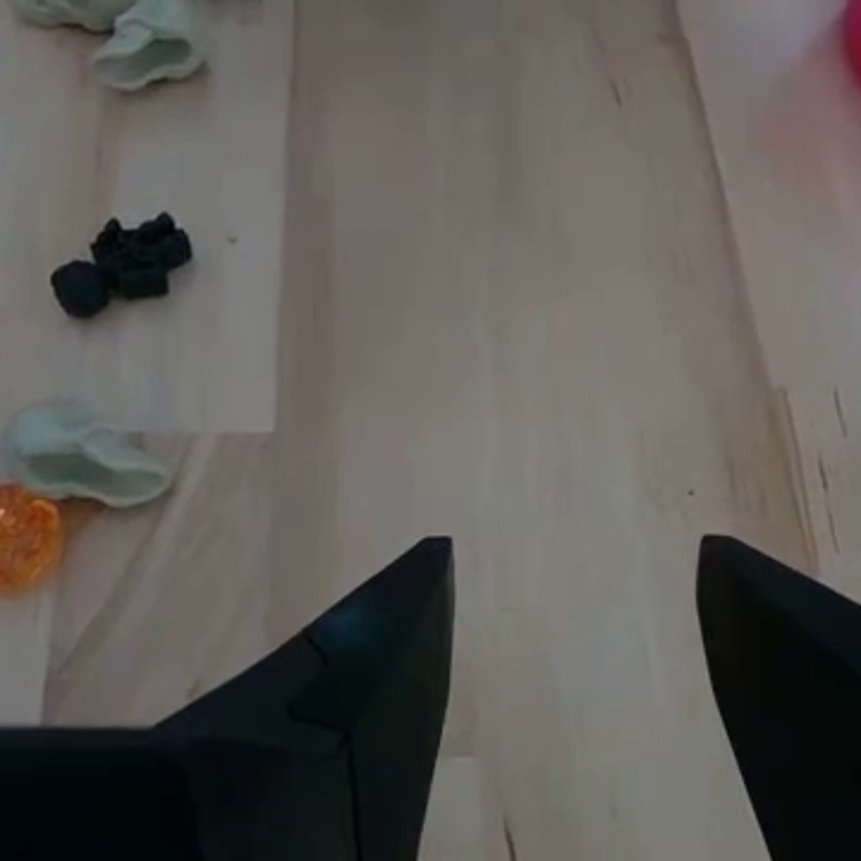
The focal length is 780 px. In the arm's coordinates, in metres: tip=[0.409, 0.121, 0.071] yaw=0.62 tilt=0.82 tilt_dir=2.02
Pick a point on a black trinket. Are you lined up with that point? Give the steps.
Black trinket: pixel (123, 264)
Where the gripper would land if lowered straight down: (483, 660)
Error right in the picture ≈ -0.096 m
Error up in the picture ≈ 0.094 m
Picture right, in the arm's axes = (cos(yaw), sin(yaw)) = (cos(0.62), sin(0.62)) = (0.814, 0.581)
Picture up, in the arm's axes = (-sin(yaw), cos(yaw)) = (-0.581, 0.814)
Move = error right × picture right + error up × picture up = -0.096 × (0.814, 0.581) + 0.094 × (-0.581, 0.814) = (-0.133, 0.021) m
New position = tip + move = (0.409, 0.121) + (-0.133, 0.021) = (0.276, 0.142) m
Length of the move = √((-0.133)² + 0.021²) = 0.135 m
Lined up (within 0.02 m)? 0.135 ≥ 0.02, so no
